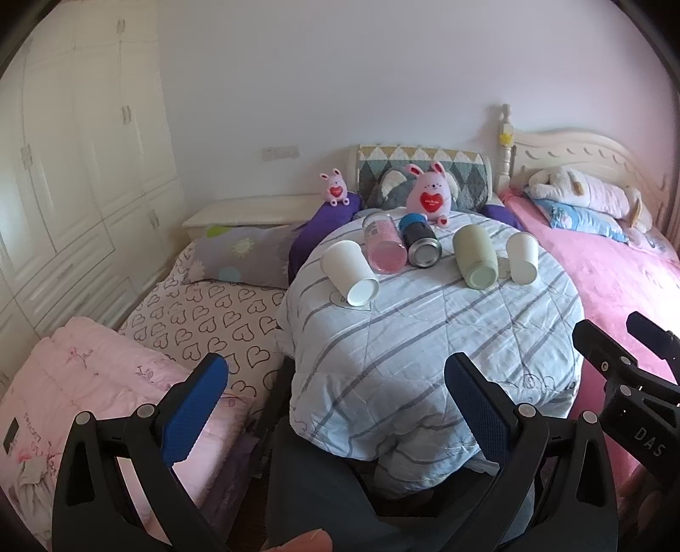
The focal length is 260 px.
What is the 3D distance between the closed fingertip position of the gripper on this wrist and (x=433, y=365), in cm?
20.8

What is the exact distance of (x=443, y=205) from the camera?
0.581 meters

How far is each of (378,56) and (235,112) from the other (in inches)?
37.42

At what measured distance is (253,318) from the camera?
995 millimetres

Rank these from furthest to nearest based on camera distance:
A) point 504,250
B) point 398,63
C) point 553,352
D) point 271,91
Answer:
point 271,91, point 398,63, point 504,250, point 553,352

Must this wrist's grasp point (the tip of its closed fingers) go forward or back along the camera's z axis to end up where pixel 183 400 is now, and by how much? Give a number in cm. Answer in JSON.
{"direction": "back", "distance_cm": 5.9}

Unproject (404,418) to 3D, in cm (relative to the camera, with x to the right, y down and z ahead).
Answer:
(9.0, 17.7, 29.3)

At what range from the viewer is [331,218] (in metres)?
1.016

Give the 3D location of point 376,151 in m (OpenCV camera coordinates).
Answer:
(0.216, -0.651, 1.216)

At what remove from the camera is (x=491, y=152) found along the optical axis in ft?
3.694

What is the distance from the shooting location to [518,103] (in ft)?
2.935

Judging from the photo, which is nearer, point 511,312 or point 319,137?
point 511,312

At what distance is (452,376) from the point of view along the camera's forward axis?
10.0cm

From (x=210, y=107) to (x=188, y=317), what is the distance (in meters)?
1.400

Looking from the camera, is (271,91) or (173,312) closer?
(173,312)

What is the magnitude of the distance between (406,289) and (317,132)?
4.271 ft

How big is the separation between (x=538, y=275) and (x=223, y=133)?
1.854 m

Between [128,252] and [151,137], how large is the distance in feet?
2.836

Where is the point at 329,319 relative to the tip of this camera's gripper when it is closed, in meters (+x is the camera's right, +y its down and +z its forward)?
(-0.007, 0.023, 0.241)

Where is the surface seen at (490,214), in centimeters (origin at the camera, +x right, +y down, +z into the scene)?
(69.0, -28.7, 98.9)

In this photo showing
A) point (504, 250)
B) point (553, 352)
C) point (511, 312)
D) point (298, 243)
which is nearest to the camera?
point (553, 352)

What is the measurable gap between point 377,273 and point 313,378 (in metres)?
0.208

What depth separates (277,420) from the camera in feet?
2.642

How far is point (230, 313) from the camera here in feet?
3.382

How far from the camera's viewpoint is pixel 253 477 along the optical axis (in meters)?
0.718

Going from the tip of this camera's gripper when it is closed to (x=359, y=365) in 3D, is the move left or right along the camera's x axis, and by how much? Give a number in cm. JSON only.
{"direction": "right", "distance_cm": 3.1}

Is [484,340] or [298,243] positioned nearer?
[484,340]
